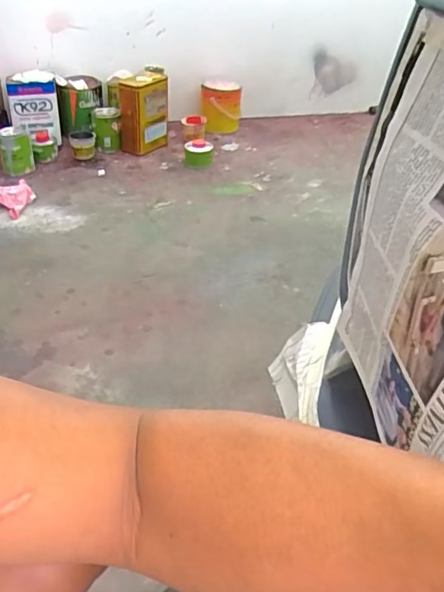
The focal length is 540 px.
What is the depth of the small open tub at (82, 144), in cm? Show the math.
Edges: (82, 131), (82, 161)
Actual span ≈ 10.4 cm
Span in the image = 161 - 131 = 30 px
Depth = focal length * actual span / span in the image = 540 * 10.4 / 30 = 187.2 cm
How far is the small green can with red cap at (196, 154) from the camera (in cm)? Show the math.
Edges: (184, 152), (213, 152)
Actual span ≈ 9.6 cm
Span in the image = 213 - 184 = 29 px
Depth = focal length * actual span / span in the image = 540 * 9.6 / 29 = 178.8 cm
